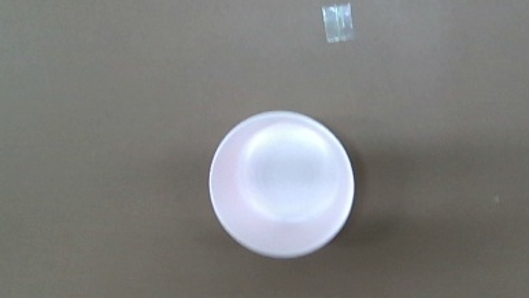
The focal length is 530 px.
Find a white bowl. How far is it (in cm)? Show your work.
Location: (281, 172)
Opposite edges: (282, 111), (282, 257)
Apparent size = 257 - 111 = 146 px
True size: about 12.3 cm
Depth = focal length * true size / apparent size = 530 * 12.3 / 146 = 44.7 cm
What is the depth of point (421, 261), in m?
0.473
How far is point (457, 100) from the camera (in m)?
0.458
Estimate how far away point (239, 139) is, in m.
0.460
